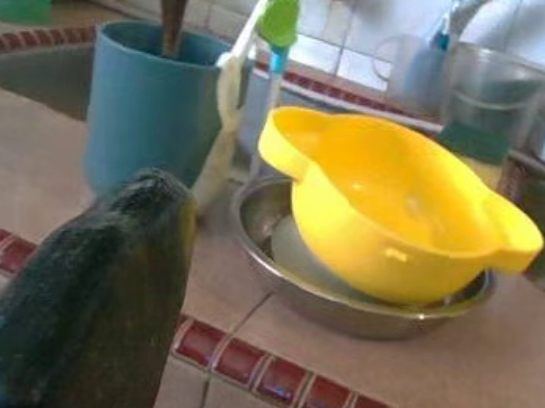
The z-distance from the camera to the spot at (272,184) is 13.7 inches.
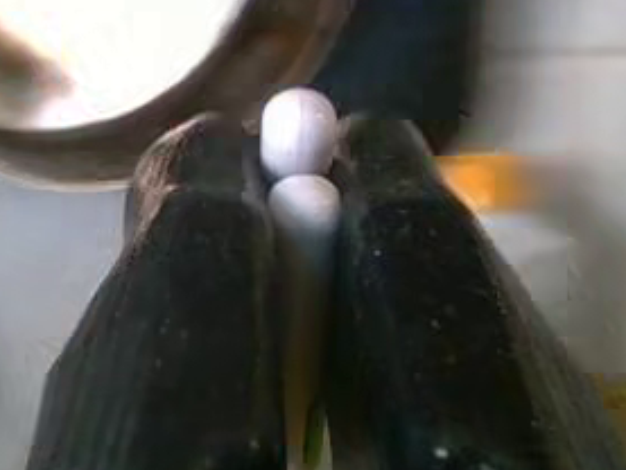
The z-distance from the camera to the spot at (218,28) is 15.6 inches.
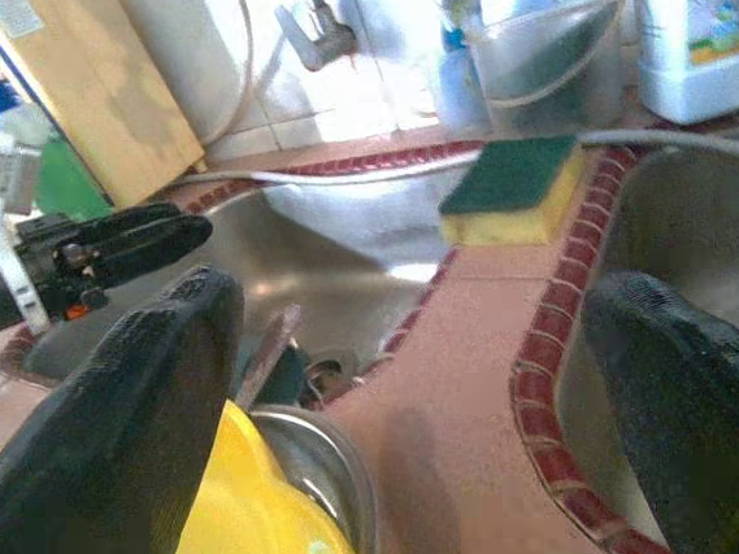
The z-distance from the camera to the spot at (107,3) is 24.7 inches.
